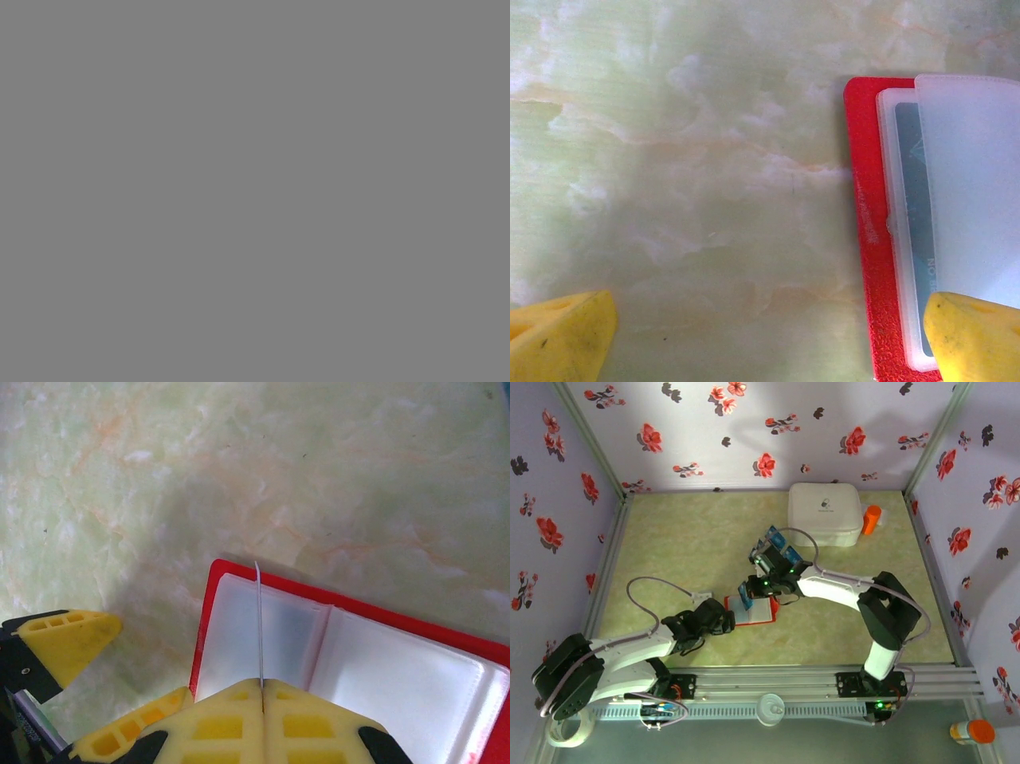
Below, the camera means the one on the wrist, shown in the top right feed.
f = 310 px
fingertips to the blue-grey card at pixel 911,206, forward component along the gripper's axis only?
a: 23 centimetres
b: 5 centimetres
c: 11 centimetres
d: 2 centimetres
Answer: d
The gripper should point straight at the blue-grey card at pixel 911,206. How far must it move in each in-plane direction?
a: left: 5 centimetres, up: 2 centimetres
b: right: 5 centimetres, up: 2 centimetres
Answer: b
